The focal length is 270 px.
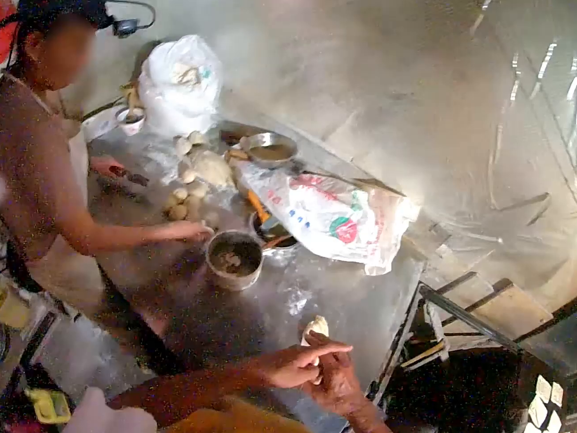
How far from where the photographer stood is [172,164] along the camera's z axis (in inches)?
37.63

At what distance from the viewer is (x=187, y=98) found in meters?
0.899

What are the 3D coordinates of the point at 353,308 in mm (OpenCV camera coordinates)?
(193, 279, 779)

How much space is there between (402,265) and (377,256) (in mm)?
203

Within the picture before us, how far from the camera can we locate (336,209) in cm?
84.7

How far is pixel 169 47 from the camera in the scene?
32.49 inches

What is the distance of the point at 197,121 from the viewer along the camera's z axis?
3.387 ft

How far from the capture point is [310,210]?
841 millimetres

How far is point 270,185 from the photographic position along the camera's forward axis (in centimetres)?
85.5

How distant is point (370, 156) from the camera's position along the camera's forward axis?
863 millimetres

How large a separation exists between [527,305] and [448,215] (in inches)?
21.40

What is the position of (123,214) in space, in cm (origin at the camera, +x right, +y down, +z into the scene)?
(-49.0, -0.3, 70.4)

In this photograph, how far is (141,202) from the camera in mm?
763

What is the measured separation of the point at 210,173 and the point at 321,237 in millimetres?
450

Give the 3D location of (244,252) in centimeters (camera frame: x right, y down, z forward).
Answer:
(-12.0, 9.8, 74.2)
